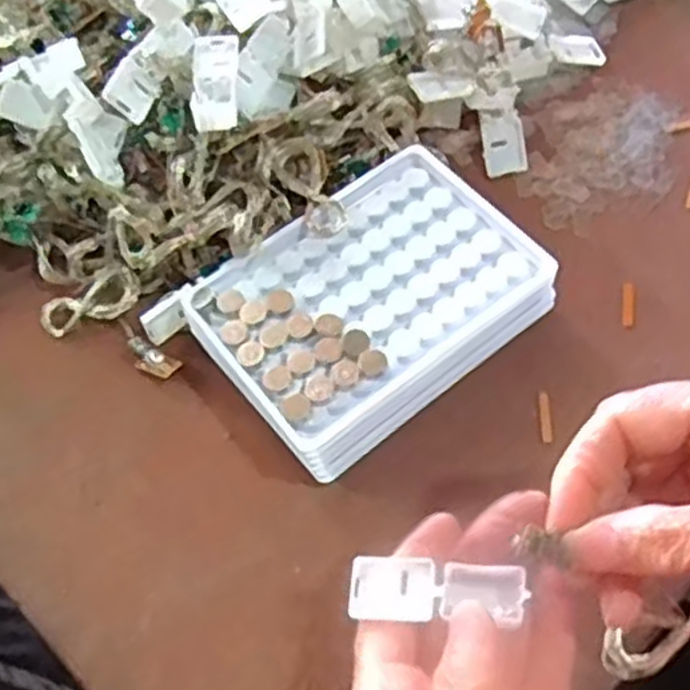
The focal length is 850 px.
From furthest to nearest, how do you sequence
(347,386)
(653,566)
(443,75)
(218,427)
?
1. (443,75)
2. (218,427)
3. (347,386)
4. (653,566)

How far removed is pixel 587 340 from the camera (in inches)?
14.32

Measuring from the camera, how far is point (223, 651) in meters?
0.31

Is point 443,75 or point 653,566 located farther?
point 443,75

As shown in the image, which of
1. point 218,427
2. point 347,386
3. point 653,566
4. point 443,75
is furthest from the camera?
point 443,75

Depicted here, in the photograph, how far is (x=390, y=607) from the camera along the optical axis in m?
0.27

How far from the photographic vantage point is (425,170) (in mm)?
385

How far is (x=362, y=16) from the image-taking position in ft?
1.34

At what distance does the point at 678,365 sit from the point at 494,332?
80mm

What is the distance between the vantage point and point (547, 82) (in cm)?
44.7

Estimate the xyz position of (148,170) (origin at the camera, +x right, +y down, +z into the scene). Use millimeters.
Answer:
(-89, -79, 393)

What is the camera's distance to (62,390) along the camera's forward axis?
1.283 ft

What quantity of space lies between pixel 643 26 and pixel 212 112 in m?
0.25

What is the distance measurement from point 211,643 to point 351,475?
84 mm

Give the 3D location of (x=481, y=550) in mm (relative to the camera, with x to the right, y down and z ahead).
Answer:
(44, 66, 269)

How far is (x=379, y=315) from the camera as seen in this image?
34.7 cm

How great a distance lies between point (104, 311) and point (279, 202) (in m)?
0.10

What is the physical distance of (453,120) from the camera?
1.436 ft

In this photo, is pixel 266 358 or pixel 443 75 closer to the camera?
pixel 266 358

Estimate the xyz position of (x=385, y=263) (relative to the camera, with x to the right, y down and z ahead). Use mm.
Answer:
(17, -34, 361)

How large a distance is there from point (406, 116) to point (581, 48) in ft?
0.37

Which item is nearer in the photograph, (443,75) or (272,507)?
(272,507)

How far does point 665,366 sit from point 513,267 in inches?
3.04
